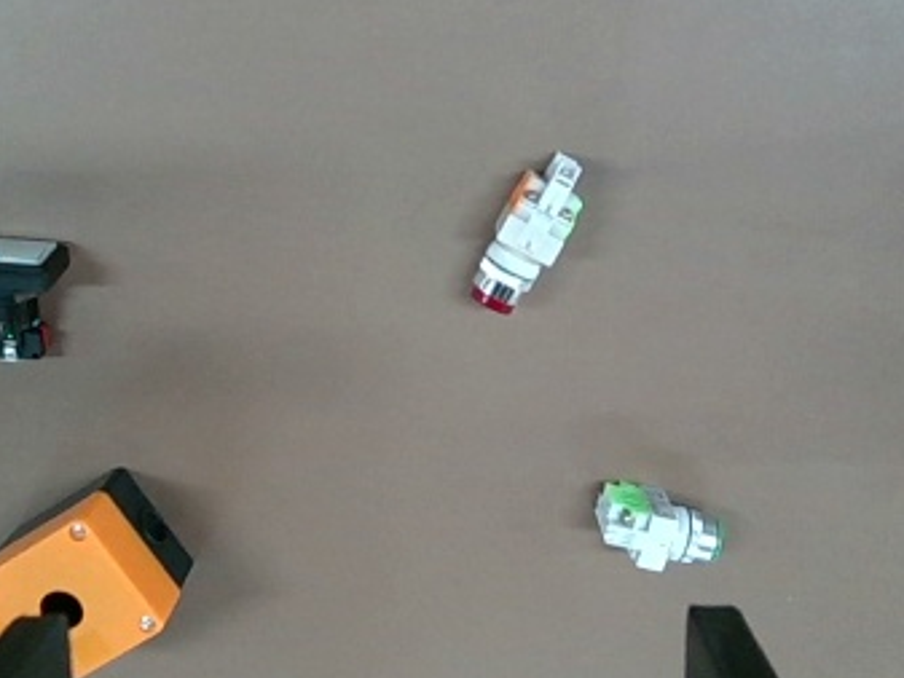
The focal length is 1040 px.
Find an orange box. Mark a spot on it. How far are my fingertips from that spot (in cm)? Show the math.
Where the fingertips would meet: at (385, 634), depth ≈ 16.4 cm
Orange box: at (76, 566), depth ≈ 50.4 cm
Forward = object depth − fingertip depth = 50.4 − 16.4 = 34.0 cm
Right of the fingertips ≈ -17.2 cm
Down from the fingertips ≈ 9.6 cm
Distance = √(forward² + right² + down²) = √(34.0² + (-17.2)² + 9.6²) = 39.3 cm
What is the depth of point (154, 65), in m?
0.515
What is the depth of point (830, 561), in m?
0.570
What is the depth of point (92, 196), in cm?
52.9
